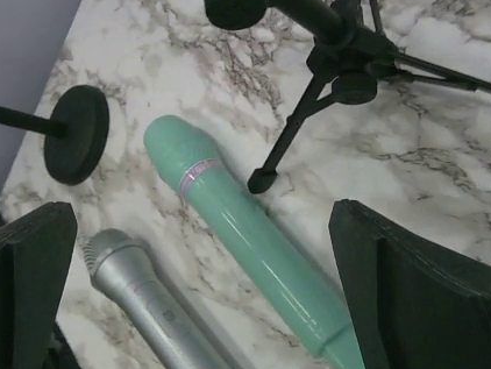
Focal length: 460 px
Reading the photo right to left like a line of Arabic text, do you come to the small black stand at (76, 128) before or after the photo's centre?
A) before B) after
B)
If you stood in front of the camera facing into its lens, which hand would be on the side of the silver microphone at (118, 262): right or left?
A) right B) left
A)
